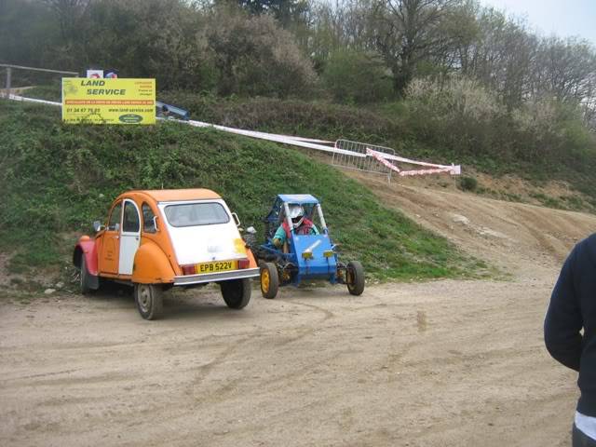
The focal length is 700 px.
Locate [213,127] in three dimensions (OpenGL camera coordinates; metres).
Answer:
(-2.45, 2.80, -20.22)

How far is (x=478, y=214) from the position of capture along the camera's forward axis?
23.1m

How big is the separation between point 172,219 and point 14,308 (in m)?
3.00

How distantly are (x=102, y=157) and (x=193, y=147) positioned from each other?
2.42 meters

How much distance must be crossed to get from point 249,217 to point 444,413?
10.8 metres

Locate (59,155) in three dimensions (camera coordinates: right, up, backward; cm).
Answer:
(-560, 158, -1631)

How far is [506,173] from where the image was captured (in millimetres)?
31562

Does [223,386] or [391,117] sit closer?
[223,386]

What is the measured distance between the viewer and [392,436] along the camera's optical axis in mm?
5586

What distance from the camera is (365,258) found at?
16188mm

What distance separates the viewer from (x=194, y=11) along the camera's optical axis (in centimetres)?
3762

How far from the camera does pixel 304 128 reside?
3039cm

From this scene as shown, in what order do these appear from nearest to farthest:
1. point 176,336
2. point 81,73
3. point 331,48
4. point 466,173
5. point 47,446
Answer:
point 47,446 → point 176,336 → point 466,173 → point 81,73 → point 331,48

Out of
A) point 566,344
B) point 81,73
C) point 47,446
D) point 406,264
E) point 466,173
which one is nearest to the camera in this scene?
point 566,344

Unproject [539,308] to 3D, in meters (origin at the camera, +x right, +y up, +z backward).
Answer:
(4.13, -1.45, -11.88)

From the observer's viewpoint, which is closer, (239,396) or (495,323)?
(239,396)

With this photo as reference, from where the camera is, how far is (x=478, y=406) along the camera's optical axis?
6.35 meters

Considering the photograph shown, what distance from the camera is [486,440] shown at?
18.1ft

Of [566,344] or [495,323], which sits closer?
[566,344]

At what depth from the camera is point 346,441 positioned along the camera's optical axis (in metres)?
5.43

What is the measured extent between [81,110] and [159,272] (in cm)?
896

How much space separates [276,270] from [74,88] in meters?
8.44

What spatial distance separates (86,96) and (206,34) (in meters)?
19.7
